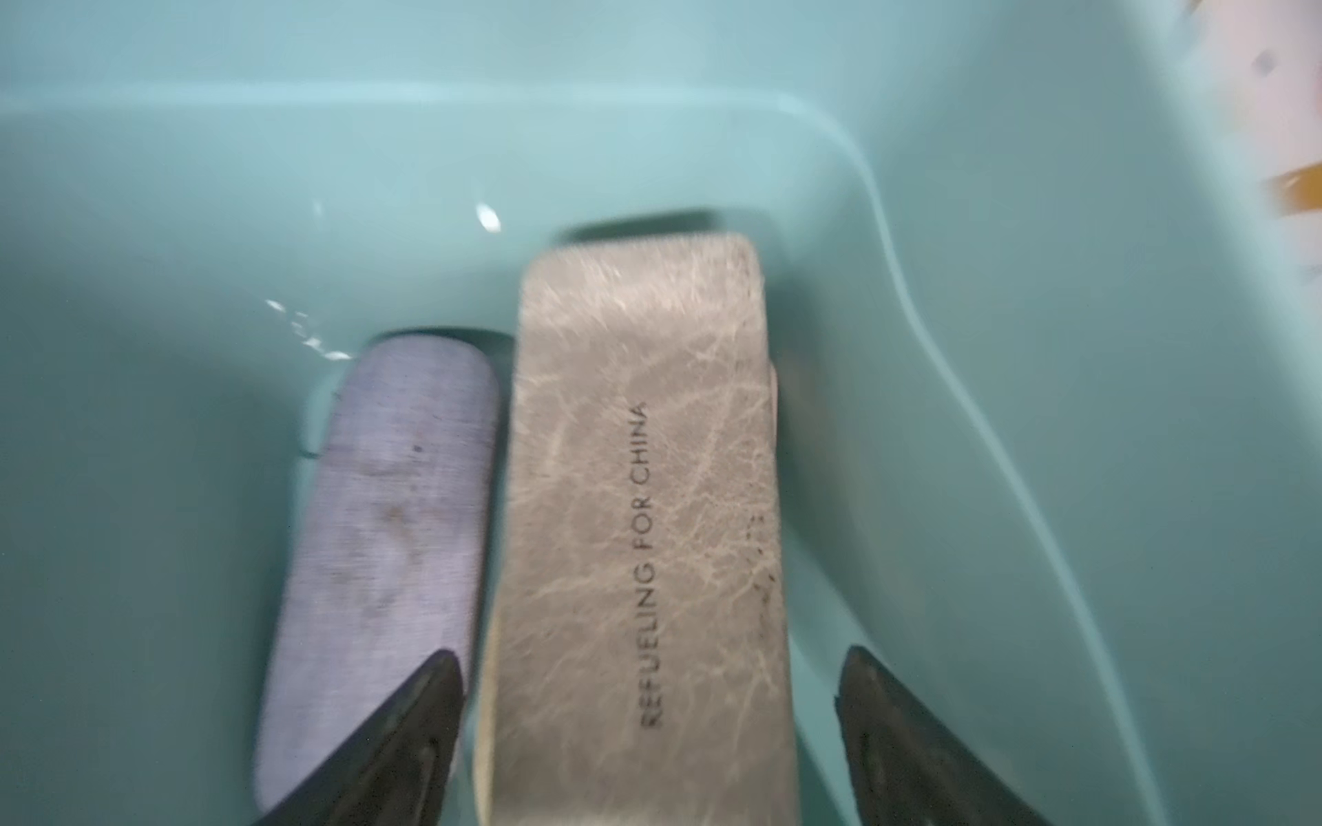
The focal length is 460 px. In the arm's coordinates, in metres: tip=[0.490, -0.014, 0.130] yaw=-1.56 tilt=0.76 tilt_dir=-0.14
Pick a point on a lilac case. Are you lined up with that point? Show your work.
Lilac case: pixel (400, 486)
Spot straight below the gripper: (652, 672)
Error right in the picture ≈ -0.079 m
Error up in the picture ≈ 0.043 m
Picture right, in the arm's axes = (cos(yaw), sin(yaw)) = (cos(-1.56), sin(-1.56)) = (0.011, -1.000)
Picture up, in the arm's axes = (-sin(yaw), cos(yaw)) = (1.000, 0.011)
Move = error right * picture right + error up * picture up = -0.079 * (0.011, -1.000) + 0.043 * (1.000, 0.011) = (0.042, 0.079) m
Goal = tip + move = (0.490, -0.014) + (0.042, 0.079) = (0.532, 0.065) m
Length of the move = sqrt(0.042^2 + 0.079^2) = 0.089 m
Lined up (within 0.02 m)? 0.089 >= 0.02, so no
